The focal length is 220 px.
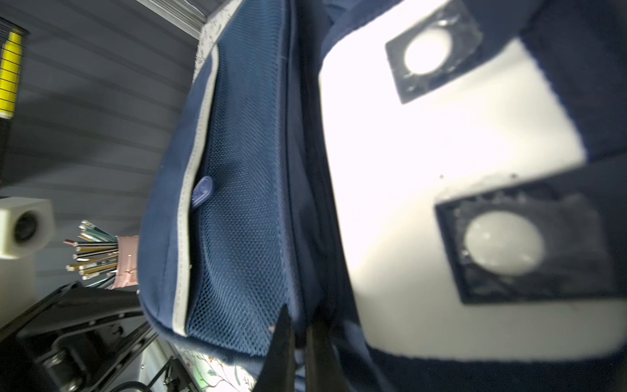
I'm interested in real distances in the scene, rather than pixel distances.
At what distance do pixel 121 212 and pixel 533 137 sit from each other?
26.22 inches

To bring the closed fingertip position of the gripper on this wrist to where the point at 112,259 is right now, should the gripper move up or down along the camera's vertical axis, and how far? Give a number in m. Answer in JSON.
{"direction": "down", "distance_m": 0.064}

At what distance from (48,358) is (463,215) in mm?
232

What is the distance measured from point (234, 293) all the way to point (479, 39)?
0.130 meters

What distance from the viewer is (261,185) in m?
0.110

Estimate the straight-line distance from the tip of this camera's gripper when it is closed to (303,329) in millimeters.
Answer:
17

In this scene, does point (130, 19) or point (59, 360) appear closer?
point (59, 360)

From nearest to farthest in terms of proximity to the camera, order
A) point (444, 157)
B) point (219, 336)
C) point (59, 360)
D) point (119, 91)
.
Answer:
point (444, 157) < point (219, 336) < point (59, 360) < point (119, 91)

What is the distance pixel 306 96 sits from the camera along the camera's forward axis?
0.367ft

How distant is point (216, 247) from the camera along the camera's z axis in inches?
4.81

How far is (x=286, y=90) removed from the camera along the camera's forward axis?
0.101 metres

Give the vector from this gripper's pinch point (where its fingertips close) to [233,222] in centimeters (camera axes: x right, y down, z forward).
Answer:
(-3.6, -3.4, 2.5)

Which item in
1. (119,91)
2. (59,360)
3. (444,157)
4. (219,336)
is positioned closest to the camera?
(444,157)

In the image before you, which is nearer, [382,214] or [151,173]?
[382,214]

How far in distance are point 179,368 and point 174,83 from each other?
0.617 metres

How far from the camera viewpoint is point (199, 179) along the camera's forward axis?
0.481 feet

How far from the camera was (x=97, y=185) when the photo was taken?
480 millimetres

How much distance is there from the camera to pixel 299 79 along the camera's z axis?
0.355ft

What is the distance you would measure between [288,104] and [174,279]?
117 millimetres

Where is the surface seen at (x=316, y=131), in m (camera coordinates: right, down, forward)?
(0.007, -0.026, 0.106)

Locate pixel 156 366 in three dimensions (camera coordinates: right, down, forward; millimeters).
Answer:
(-336, 379, 508)

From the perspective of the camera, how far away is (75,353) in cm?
14.5

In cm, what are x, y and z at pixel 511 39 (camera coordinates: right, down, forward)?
(5.4, -3.6, 5.7)

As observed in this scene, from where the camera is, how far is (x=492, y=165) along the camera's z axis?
5.7cm

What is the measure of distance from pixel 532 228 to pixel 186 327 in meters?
0.152

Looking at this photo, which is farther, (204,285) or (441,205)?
(204,285)

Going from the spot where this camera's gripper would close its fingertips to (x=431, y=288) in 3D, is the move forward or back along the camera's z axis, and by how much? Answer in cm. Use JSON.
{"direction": "back", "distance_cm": 2.6}
